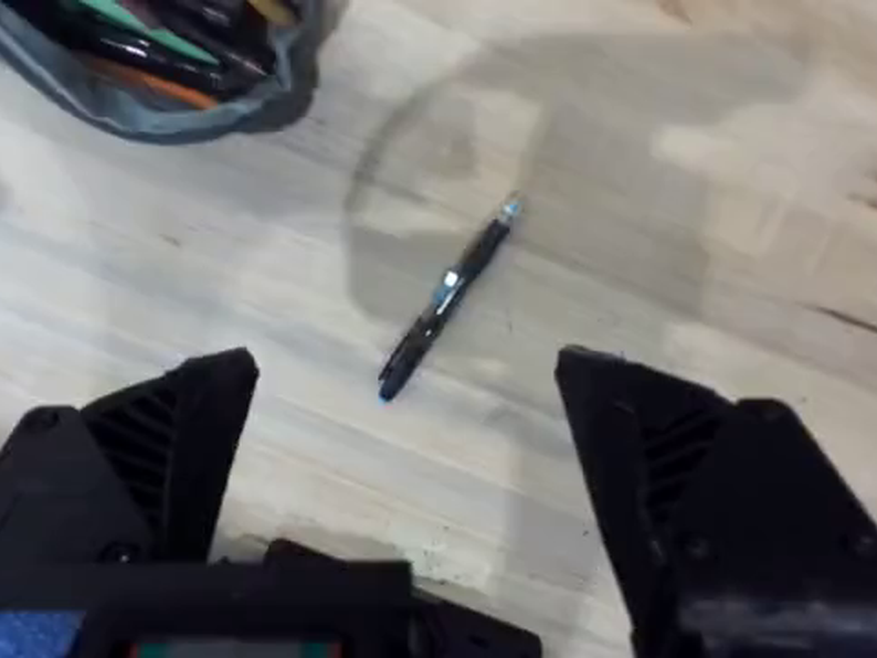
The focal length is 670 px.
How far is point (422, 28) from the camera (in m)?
0.343
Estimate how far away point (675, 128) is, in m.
0.347
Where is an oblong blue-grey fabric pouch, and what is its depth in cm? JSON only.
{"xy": [130, 112], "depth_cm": 29.8}
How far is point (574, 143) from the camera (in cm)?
35.4
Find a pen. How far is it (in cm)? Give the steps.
Location: (426, 328)
Opposite edges: (378, 396), (517, 194)
Span in pixels = sqrt((517 - 378)^2 + (396 - 194)^2) = 245 px
Actual span ≈ 14.3 cm
Depth = focal length * actual span / span in pixels = 670 * 14.3 / 245 = 39.1 cm
